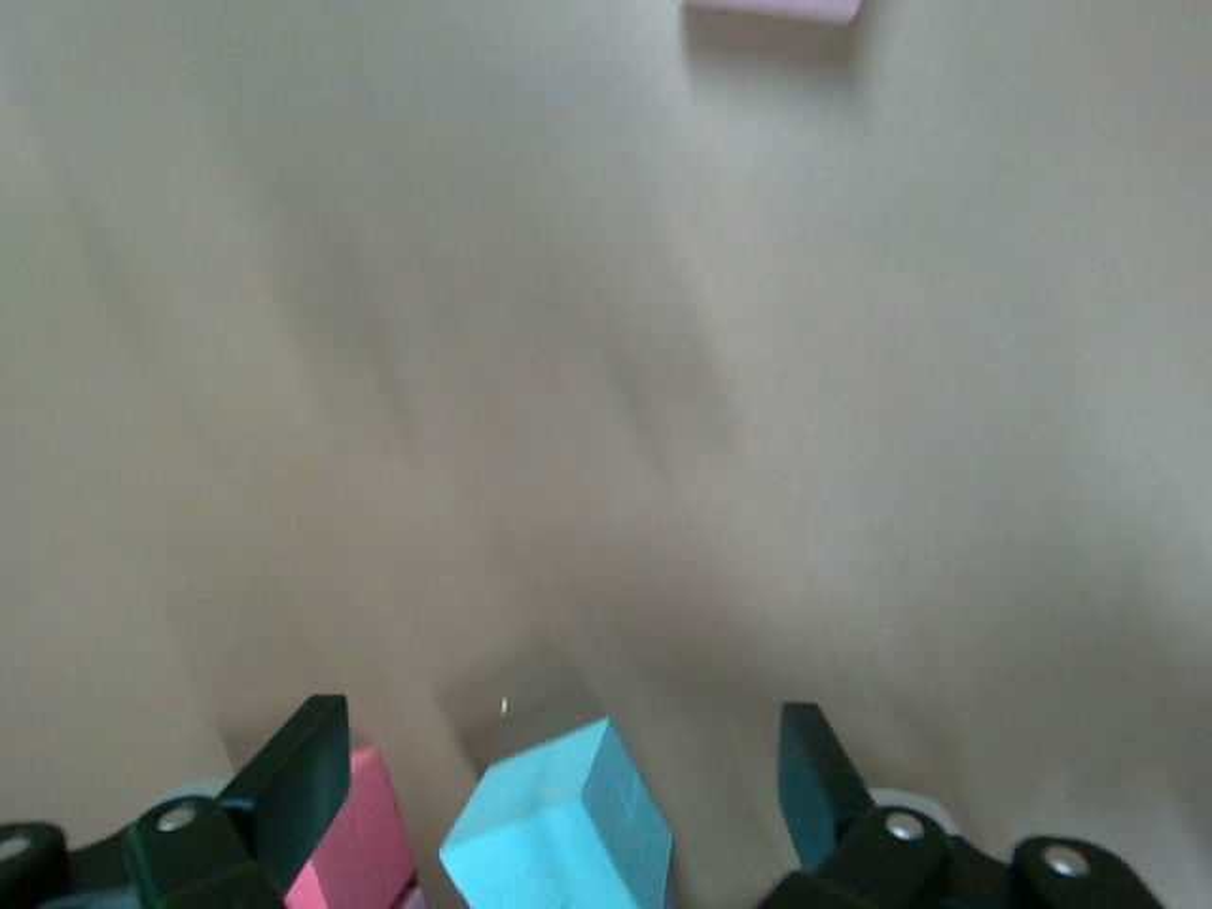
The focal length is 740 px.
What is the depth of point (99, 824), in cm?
36.0
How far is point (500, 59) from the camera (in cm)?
28.1
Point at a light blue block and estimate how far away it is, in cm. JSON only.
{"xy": [561, 828], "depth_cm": 25.2}
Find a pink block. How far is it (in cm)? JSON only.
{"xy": [360, 870], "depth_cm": 29.5}
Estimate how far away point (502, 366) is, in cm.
29.6
